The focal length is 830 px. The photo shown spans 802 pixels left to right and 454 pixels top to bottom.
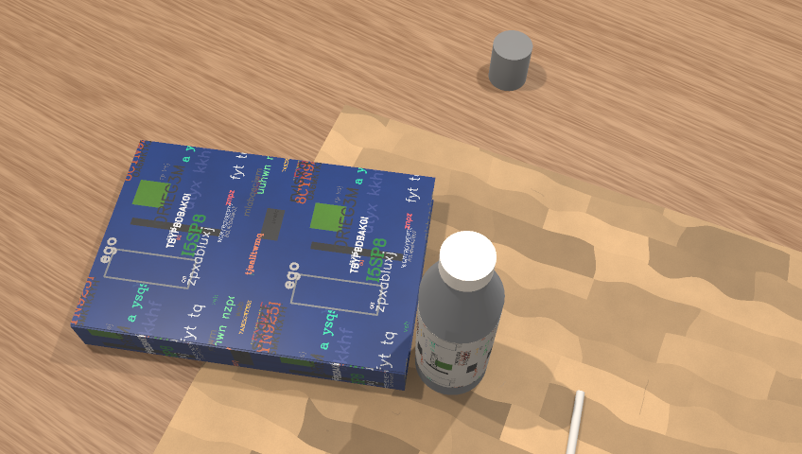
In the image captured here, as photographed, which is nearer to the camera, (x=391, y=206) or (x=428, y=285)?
(x=428, y=285)

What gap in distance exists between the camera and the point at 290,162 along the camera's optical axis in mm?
609

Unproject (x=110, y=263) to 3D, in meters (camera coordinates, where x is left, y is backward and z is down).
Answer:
(0.199, -0.566, 0.025)

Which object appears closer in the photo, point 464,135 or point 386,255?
point 386,255

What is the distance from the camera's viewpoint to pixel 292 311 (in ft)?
1.800

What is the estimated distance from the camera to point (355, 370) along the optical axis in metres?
0.535

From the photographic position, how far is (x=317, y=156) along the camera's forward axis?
25.61 inches

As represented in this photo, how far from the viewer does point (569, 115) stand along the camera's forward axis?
67.5 cm

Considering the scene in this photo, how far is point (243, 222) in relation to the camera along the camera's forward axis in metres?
0.583

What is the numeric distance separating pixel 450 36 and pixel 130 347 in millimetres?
370

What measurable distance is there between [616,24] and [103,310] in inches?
19.10

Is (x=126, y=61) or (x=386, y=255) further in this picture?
(x=126, y=61)

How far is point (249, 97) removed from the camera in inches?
26.84

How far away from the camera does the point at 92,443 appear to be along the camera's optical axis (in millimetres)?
537

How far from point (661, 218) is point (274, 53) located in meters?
0.346

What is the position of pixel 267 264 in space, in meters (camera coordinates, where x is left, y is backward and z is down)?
(0.092, -0.566, 0.026)

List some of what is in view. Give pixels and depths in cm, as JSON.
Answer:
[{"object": "book", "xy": [261, 264], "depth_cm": 56.6}, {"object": "cylinder", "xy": [510, 60], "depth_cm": 65.5}]

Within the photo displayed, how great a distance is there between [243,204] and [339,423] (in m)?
0.168
